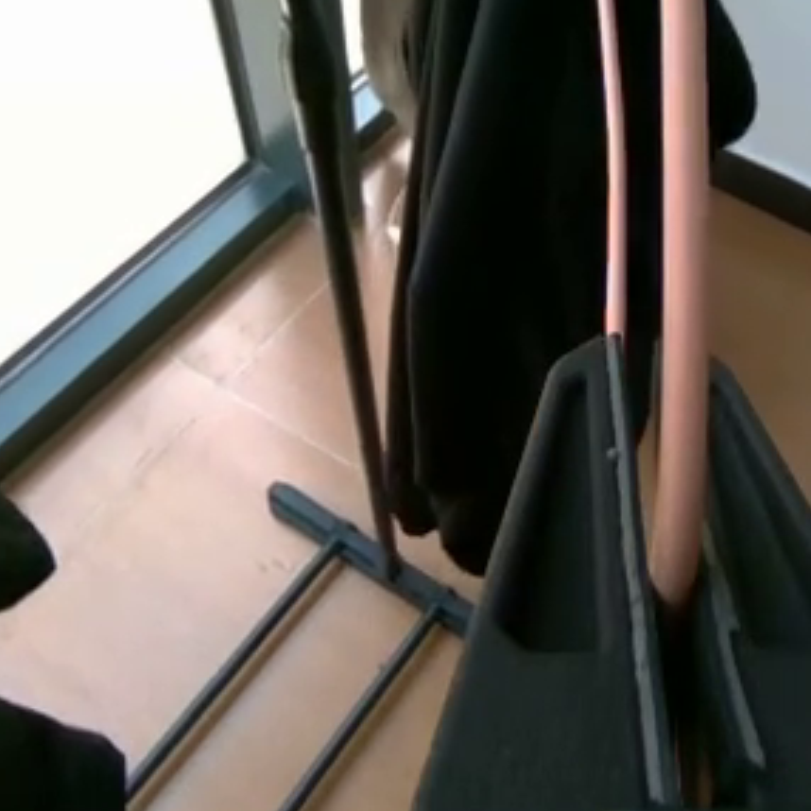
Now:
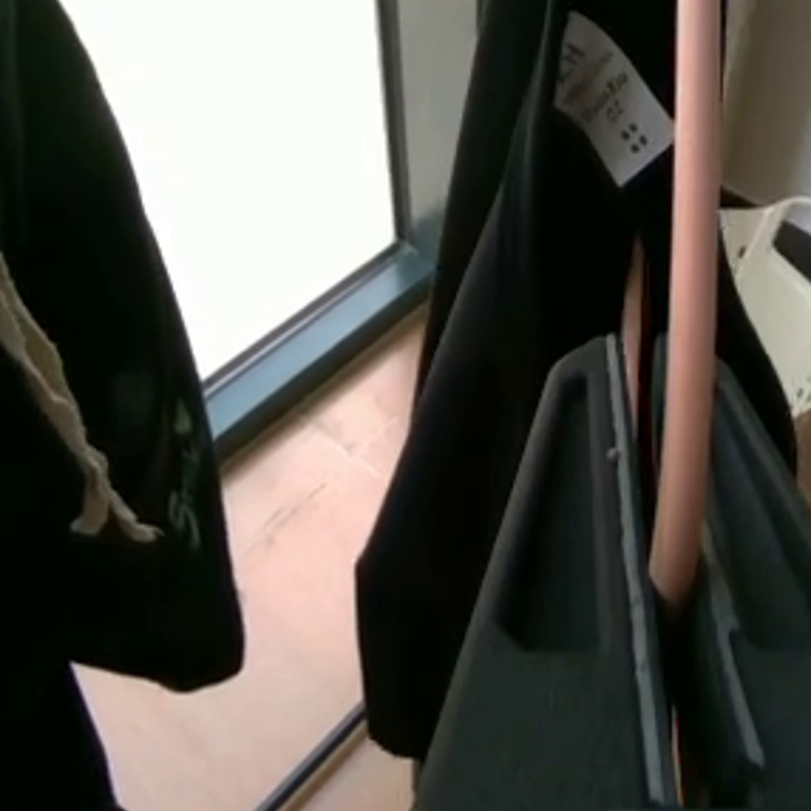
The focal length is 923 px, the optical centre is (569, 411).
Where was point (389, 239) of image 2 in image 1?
[239, 160]
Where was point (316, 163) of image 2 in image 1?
[144, 79]
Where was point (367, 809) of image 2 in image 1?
[265, 743]
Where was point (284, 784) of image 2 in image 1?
[180, 723]
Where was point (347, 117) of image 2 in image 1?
[172, 27]
